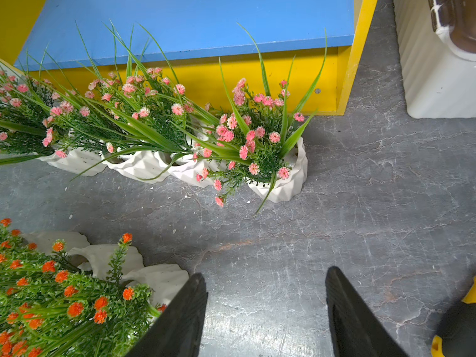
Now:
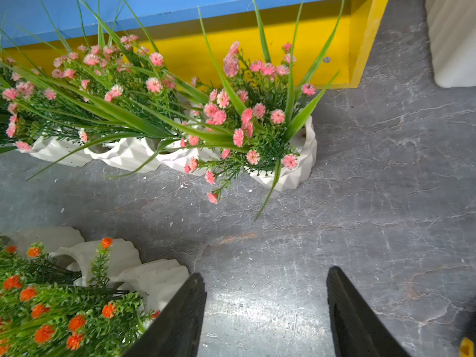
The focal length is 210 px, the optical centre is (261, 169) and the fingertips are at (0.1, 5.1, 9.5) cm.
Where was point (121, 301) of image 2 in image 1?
[137, 288]
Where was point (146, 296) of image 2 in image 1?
[152, 292]
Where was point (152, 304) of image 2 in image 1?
[158, 300]
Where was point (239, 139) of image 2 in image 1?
[244, 154]
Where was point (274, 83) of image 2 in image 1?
[272, 111]
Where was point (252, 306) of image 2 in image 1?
[247, 308]
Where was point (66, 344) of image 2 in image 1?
[93, 319]
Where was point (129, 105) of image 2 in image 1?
[152, 124]
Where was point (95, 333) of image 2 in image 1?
[114, 315]
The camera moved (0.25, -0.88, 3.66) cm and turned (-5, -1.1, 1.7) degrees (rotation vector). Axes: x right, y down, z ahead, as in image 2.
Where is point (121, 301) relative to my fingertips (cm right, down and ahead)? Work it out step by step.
Match in image 1: (137, 288)
Lens distortion: small
With the camera's turn undone = (137, 288) rotated by (5, 1.1, -1.7) degrees = (151, 267)
Shift in y = 267 − 301 = -34 px
Pixels from centre = 267 − 169 = 98 px
Depth = (focal length × move down − pixels from centre × move ahead) / shift = (210 × (-0.88) − 98 × 3.66) / (-34) = (-184.8 − 358.68) / (-34) = -543.48 / (-34) = 16.0 cm
Right of the camera ≈ -10.7 cm
Down from the camera ≈ 9.4 cm
From the fingertips = (right, down, depth) − fingertips = (-10.7, 9.4, 16.0) − (0.1, 5.1, 9.5) = (-10.8, 4.3, 6.5) cm
Would the fingertips close on that exact spot? no
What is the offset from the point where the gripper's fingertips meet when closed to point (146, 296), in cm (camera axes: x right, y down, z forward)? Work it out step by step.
Match in image 1: (152, 292)
Lens distortion: small
With the camera's turn undone = (152, 292) rotated by (5, 1.1, -1.7) degrees = (165, 270)
Shift in y = 270 − 296 = -26 px
Pixels from centre = 270 − 169 = 101 px
Depth = (focal length × move down − pixels from centre × move ahead) / shift = (210 × (-0.88) − 101 × 3.66) / (-26) = (-184.8 − 369.66) / (-26) = -554.46 / (-26) = 21.3 cm
Right of the camera ≈ -11.6 cm
Down from the camera ≈ 12.0 cm
From the fingertips = (right, down, depth) − fingertips = (-11.6, 12.0, 21.3) − (0.1, 5.1, 9.5) = (-11.7, 6.9, 11.8) cm
Would the fingertips close on that exact spot? no
